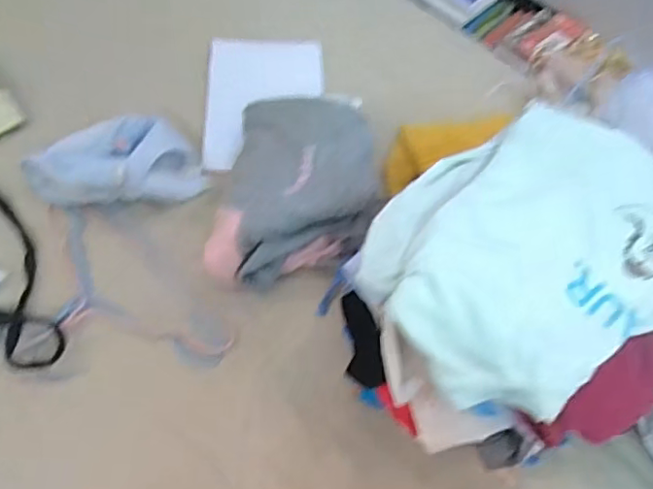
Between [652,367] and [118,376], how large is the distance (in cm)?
47.1

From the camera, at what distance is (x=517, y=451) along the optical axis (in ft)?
1.381

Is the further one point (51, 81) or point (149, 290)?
point (51, 81)

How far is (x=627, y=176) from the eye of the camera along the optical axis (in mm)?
401

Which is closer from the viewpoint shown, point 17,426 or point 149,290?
point 17,426

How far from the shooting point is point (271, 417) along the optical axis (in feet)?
1.818

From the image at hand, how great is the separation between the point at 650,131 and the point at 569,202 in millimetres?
1213

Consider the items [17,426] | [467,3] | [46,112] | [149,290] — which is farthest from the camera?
[467,3]

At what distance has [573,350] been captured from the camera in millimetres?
362

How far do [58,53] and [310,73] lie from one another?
13.20 inches

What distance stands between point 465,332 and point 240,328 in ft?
0.979

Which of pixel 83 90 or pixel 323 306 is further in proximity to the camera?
pixel 83 90

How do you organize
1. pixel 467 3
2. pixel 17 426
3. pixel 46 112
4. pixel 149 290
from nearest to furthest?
pixel 17 426, pixel 149 290, pixel 46 112, pixel 467 3

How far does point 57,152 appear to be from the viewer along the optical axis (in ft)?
2.134

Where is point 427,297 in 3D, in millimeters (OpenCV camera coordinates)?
(62, 33, 359)

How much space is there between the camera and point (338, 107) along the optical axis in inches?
24.37

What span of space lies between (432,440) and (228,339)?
249 millimetres

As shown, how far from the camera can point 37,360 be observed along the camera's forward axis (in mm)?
573

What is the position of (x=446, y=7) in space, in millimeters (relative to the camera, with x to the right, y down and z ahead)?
(337, -668, 1642)

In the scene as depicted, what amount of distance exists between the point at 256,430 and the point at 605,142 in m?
0.388

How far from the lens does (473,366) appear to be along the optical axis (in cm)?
35.1

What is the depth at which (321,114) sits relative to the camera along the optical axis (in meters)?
0.621

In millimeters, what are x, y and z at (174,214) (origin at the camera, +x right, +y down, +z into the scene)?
(-169, -33, 641)
